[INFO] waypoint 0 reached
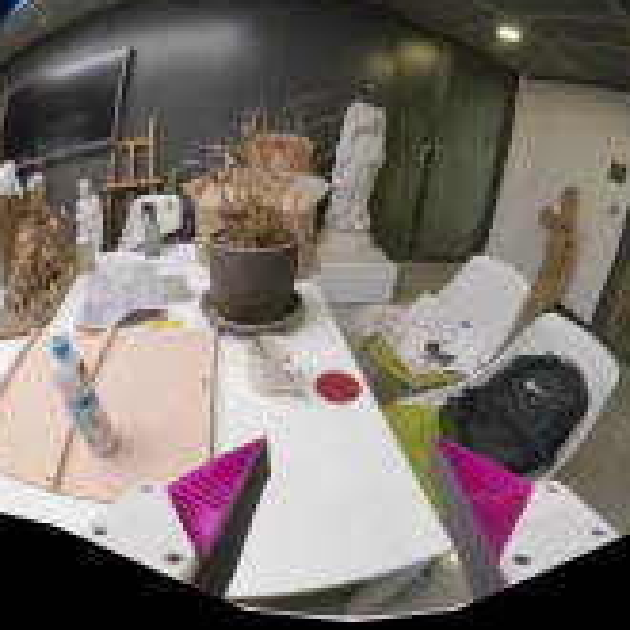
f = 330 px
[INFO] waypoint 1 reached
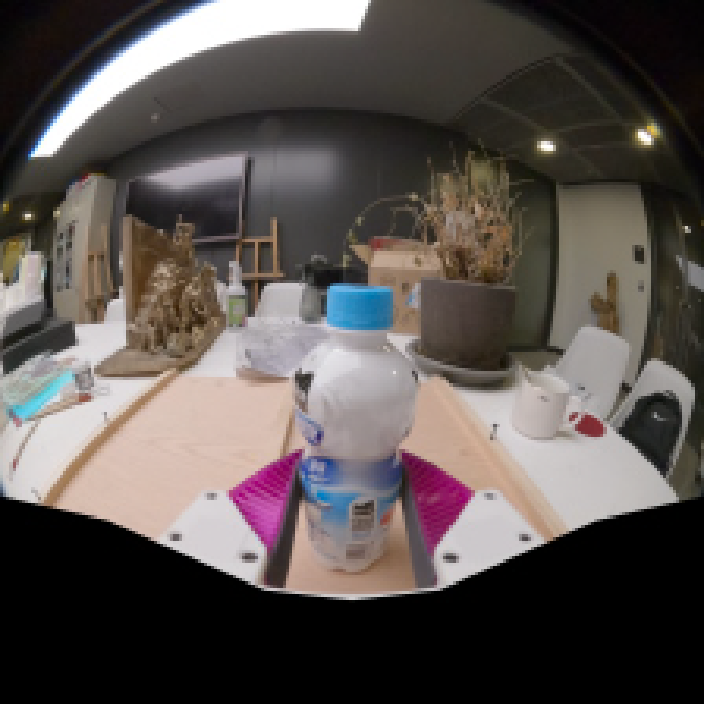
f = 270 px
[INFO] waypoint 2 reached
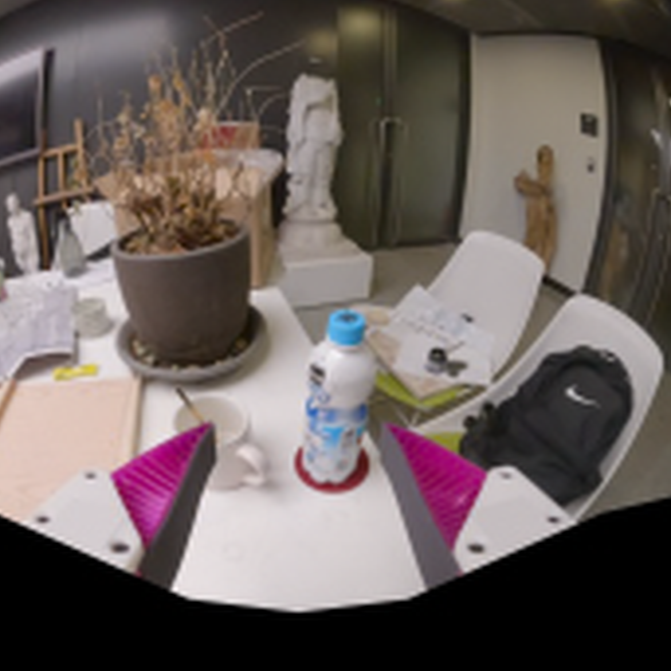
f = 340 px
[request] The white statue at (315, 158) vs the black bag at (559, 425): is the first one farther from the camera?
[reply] yes
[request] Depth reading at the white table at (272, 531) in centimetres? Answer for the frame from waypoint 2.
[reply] The depth of the white table at (272, 531) is 31.7 centimetres.
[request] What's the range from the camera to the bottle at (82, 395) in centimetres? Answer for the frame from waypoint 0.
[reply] The depth of the bottle at (82, 395) is 37.4 centimetres.
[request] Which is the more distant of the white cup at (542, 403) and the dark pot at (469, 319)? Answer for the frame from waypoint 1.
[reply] Comparing how far the white cup at (542, 403) and the dark pot at (469, 319) are from the camera, the farther is the dark pot.
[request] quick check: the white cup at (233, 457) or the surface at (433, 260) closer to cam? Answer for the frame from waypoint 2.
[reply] Looking at the white cup at (233, 457) and the surface at (433, 260), what sits nearer the lens is the white cup at (233, 457).
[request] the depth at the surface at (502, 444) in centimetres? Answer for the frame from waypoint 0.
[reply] The distance from the camera to the surface at (502, 444) comes out to 74.9 centimetres.
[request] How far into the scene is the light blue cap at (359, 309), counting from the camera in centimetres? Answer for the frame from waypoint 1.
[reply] From the lens, the light blue cap at (359, 309) is about 10.3 centimetres away.
